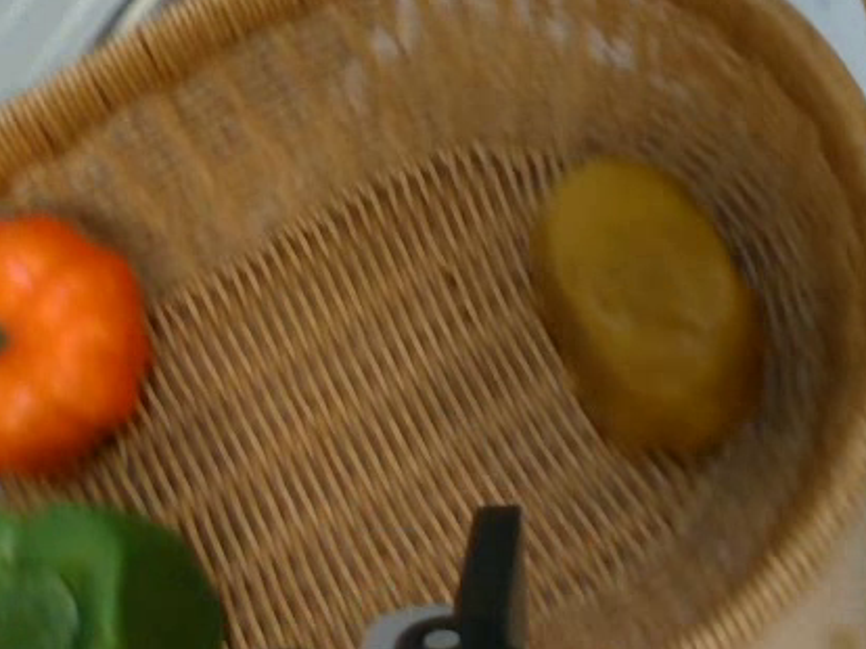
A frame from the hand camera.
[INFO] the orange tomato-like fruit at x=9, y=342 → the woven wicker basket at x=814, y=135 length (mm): 238
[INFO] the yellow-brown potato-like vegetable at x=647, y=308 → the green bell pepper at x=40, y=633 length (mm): 179
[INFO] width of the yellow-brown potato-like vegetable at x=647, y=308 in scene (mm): 59
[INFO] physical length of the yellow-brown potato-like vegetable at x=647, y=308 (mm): 95
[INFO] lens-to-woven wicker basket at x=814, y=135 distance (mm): 353
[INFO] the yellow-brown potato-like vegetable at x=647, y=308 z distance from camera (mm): 356
